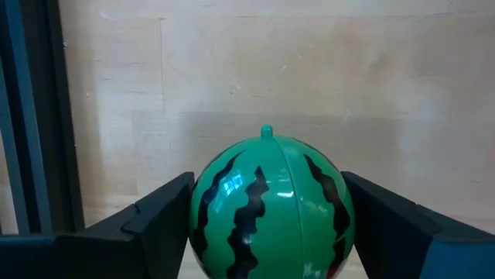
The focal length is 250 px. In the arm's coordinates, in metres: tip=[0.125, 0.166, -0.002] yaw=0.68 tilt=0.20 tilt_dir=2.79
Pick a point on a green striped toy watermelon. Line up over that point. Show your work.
Green striped toy watermelon: pixel (269, 205)
Spot straight below the gripper: (272, 185)
Gap right in the picture ≈ -0.001 m
Gap up in the picture ≈ 0.008 m (measured parallel to the ground, though from here the point appears below the landing spot)
Picture right, in the arm's axes = (cos(yaw), sin(yaw)) = (cos(0.68), sin(0.68)) = (0.778, 0.629)
Picture up, in the arm's axes = (-sin(yaw), cos(yaw)) = (-0.629, 0.778)
Move = gap right × picture right + gap up × picture up = -0.001 × (0.778, 0.629) + 0.008 × (-0.629, 0.778) = (-0.006, 0.006) m
New position = tip + move = (0.125, 0.166) + (-0.006, 0.006) = (0.119, 0.172) m
Distance to move = √((-0.006)² + 0.006²) = 0.008 m
Already lined up (within 0.02 m)? 0.008 < 0.02, so yes
